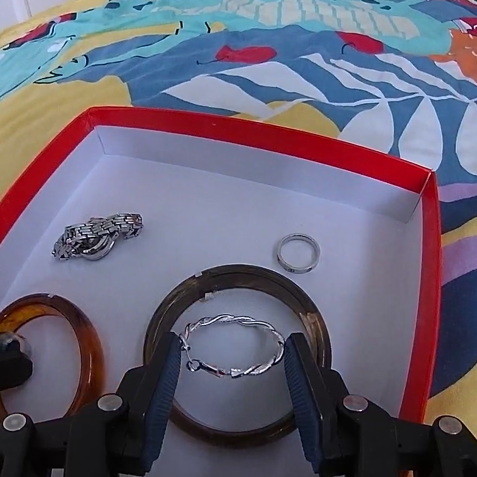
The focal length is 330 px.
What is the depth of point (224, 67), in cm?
26.3
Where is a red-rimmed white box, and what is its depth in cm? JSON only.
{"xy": [214, 187], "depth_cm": 17.5}
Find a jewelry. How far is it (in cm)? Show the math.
Location: (291, 237)
Edges: (276, 253), (319, 253)
Size in pixels = 319 − 276 = 43 px
Physical size ≈ 2.1 cm
Depth = focal length × physical size / size in pixels = 330 × 2.1 / 43 = 16.1 cm
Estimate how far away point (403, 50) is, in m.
0.290
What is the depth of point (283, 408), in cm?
11.3
